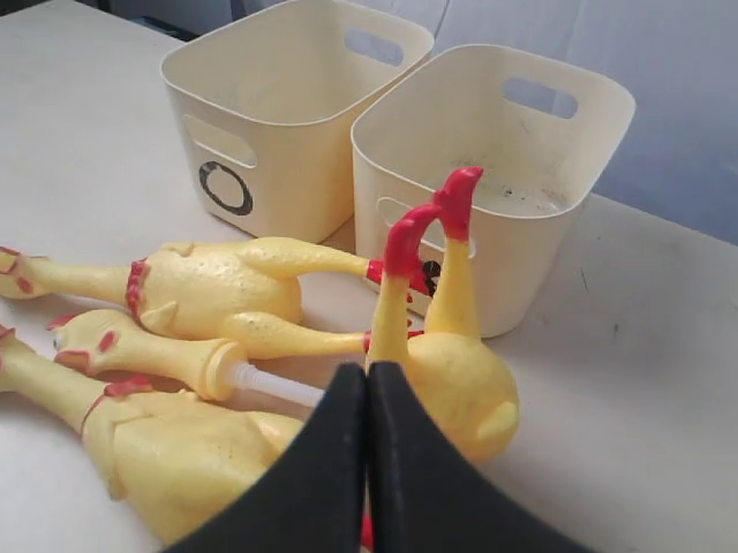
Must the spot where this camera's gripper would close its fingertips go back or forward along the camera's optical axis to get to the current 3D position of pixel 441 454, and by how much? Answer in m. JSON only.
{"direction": "back", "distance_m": 0.039}

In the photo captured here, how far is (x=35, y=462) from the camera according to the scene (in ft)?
1.237

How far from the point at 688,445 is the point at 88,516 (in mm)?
409

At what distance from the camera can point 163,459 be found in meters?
0.304

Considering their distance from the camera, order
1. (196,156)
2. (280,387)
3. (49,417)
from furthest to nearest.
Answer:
(196,156), (49,417), (280,387)

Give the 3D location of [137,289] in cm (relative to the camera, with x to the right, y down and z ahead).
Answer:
(-17.1, 2.8, 42.5)

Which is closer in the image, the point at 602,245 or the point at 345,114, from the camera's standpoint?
the point at 345,114

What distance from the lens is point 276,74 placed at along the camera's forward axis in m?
0.621

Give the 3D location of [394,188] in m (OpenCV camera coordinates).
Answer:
(0.019, -0.045, 0.397)

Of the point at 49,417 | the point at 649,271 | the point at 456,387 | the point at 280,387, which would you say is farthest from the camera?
the point at 649,271

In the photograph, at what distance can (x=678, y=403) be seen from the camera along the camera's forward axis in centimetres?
43.8

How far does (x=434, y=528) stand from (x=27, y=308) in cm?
49.7

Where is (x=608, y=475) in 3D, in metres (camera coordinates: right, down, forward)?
(0.165, 0.153, 0.393)

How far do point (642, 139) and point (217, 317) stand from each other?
55.8 centimetres

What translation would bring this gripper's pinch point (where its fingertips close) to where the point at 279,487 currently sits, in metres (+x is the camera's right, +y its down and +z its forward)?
(-0.011, -0.002, -0.047)

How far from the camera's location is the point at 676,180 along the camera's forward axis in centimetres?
69.8

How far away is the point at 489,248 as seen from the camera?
386mm

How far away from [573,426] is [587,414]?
1.7 centimetres

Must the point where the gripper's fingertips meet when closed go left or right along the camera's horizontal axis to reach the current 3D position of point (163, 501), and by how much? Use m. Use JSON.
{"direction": "left", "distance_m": 0.105}

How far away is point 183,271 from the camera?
1.372 feet

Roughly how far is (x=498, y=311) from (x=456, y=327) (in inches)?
5.10

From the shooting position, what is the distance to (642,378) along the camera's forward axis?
453 millimetres

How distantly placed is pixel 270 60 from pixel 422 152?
19.5 centimetres

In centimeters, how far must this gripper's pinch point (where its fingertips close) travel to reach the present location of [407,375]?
18.3

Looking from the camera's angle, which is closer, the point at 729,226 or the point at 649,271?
the point at 649,271

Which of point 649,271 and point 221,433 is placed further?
point 649,271

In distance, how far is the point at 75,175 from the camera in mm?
600
